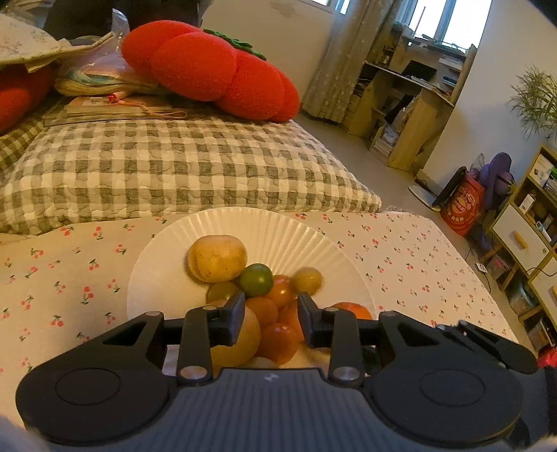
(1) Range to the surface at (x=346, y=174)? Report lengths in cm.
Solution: About 41.8 centimetres.
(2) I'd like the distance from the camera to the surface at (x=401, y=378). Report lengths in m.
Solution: I'd estimate 0.054 metres.
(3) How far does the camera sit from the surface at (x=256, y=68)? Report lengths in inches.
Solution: I'd estimate 14.0 inches.
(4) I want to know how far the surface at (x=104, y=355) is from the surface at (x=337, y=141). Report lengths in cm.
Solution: Roughly 206.0 centimetres in a straight line.
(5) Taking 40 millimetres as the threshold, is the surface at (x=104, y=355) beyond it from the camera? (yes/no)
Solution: Yes.
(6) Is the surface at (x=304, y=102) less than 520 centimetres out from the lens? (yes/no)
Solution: Yes.
